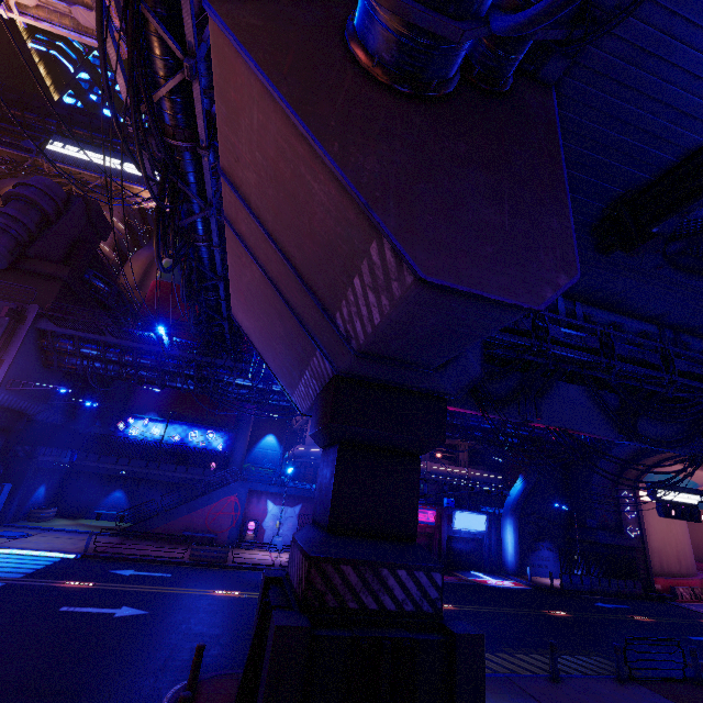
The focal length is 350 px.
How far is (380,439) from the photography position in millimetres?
8305

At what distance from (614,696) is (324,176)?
16.8 metres

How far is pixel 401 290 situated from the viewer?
187 inches

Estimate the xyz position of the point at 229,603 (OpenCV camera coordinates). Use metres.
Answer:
(-5.32, 10.96, 15.28)

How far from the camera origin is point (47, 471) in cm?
2775

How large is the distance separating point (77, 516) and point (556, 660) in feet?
116

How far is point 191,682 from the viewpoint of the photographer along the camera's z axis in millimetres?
8164

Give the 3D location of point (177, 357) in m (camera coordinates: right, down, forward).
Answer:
(-12.04, 0.42, 24.31)

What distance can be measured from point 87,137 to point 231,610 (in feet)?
192

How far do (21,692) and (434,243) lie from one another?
13.0 metres

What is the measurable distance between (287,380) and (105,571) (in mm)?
14910

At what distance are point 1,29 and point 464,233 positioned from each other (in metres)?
110

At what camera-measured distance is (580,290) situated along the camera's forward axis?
1284 cm

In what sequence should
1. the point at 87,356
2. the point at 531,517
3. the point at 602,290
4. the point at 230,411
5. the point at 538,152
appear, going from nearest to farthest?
the point at 538,152 < the point at 602,290 < the point at 87,356 < the point at 531,517 < the point at 230,411

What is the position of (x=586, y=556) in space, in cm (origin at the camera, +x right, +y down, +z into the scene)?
(2051, 1791, 3073)

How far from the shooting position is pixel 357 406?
8188mm

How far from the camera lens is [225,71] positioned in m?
5.32

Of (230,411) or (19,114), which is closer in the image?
(230,411)

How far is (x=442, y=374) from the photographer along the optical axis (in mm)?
7625

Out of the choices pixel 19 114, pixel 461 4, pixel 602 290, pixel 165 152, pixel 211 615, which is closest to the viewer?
pixel 461 4

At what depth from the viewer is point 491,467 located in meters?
42.0

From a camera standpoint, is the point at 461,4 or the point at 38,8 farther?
the point at 38,8
